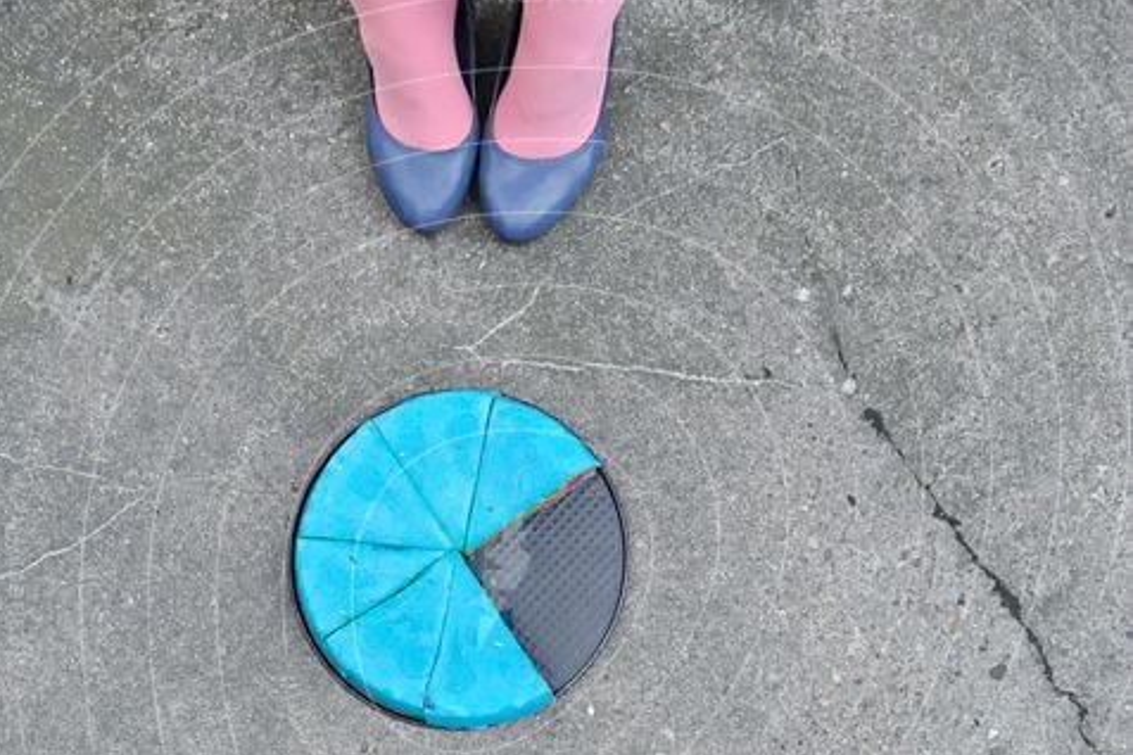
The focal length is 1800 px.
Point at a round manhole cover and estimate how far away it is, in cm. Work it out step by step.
Location: (459, 559)
Endpoints: (423, 722), (497, 395)
Span in pixels = sqrt((497 - 423)^2 + (722 - 395)^2) = 335 px
Physical span ≈ 23.9 cm
Distance = focal length * physical span / span in pixels = 1800 * 23.9 / 335 = 128.4 cm
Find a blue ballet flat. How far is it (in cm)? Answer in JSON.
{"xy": [404, 162], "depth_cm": 126.2}
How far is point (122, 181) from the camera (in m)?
1.300
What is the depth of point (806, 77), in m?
1.304
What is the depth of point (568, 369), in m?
1.299
